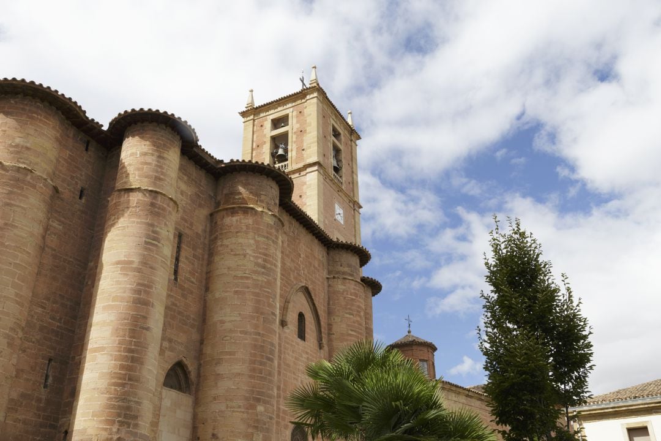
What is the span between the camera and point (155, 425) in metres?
11.2

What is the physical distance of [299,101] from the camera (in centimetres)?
2806

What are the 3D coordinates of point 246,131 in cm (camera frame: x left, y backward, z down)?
(433, -2884, -458)

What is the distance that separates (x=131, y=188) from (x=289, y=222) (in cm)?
596

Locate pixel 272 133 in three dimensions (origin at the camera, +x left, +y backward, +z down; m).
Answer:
(2.91, -27.98, -4.38)

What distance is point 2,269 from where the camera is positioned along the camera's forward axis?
9820 mm

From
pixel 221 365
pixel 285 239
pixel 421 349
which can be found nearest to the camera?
pixel 221 365

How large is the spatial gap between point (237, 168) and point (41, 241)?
18.1 ft

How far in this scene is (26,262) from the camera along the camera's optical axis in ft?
33.7

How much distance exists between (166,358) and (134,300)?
184 centimetres

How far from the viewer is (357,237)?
27172mm

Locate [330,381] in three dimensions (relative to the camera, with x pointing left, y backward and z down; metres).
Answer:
(0.01, -9.70, 2.80)

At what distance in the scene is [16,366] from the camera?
979 centimetres

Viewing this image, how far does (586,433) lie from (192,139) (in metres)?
18.1

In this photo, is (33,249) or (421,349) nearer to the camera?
(33,249)

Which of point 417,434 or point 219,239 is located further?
point 219,239

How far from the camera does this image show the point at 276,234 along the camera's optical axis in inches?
584

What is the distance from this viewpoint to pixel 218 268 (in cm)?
1377

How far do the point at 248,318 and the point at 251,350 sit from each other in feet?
2.53

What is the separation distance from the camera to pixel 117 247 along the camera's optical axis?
11.3 metres

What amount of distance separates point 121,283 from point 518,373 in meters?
8.34

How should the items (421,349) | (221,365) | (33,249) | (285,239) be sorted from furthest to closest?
(421,349) → (285,239) → (221,365) → (33,249)
